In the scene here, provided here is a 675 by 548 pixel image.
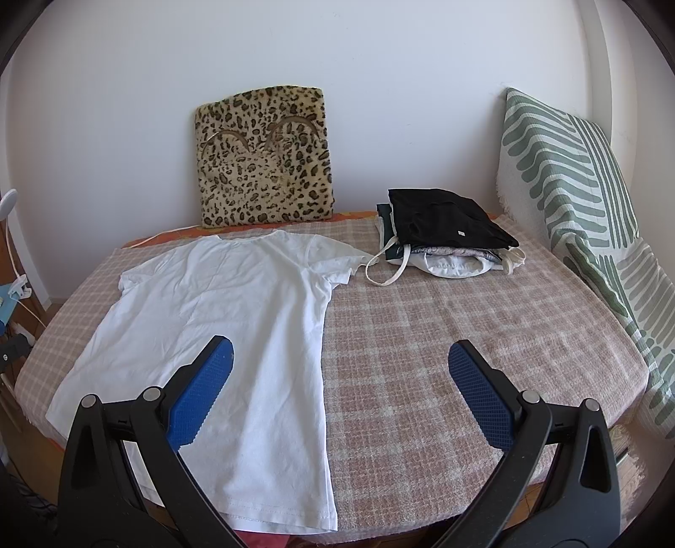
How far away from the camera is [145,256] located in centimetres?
53.8

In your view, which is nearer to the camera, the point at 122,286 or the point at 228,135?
the point at 122,286

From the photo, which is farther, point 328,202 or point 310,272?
point 328,202

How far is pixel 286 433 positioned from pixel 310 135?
59.2 cm

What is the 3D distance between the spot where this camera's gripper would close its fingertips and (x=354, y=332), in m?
0.192

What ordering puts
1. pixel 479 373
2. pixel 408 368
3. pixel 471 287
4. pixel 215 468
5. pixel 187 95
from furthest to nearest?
pixel 187 95, pixel 471 287, pixel 408 368, pixel 215 468, pixel 479 373

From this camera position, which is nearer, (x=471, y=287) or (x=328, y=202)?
(x=471, y=287)

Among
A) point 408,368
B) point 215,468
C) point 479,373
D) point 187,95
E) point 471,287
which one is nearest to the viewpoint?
point 479,373

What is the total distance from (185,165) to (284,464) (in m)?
0.772

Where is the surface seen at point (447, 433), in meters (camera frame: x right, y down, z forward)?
(0.102, 0.158, 0.193)

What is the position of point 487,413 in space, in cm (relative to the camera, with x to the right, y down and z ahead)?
(4.9, 4.9, 6.7)

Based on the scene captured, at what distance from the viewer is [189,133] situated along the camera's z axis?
587mm

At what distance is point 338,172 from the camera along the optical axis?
26.83 inches

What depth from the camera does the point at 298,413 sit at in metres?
0.220

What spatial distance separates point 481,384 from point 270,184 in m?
0.633

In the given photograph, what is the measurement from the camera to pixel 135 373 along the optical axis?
238 millimetres

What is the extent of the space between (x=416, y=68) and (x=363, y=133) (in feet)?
0.835

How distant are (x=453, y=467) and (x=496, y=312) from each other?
234 mm

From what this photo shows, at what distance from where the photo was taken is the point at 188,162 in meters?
0.629

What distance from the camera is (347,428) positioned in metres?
0.209

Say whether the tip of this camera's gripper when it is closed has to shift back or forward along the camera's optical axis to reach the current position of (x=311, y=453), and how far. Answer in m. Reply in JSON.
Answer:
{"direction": "forward", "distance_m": 0.056}

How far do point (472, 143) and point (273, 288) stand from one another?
0.692 metres

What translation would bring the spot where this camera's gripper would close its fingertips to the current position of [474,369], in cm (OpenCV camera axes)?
(4.8, 0.1, -4.9)

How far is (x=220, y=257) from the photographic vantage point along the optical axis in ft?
1.591

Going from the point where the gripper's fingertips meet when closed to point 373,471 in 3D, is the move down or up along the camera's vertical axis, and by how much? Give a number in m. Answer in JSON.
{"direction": "down", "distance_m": 0.139}

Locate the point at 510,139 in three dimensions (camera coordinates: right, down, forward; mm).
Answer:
(505, -375, 583)

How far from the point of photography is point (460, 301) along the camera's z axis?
0.351 metres
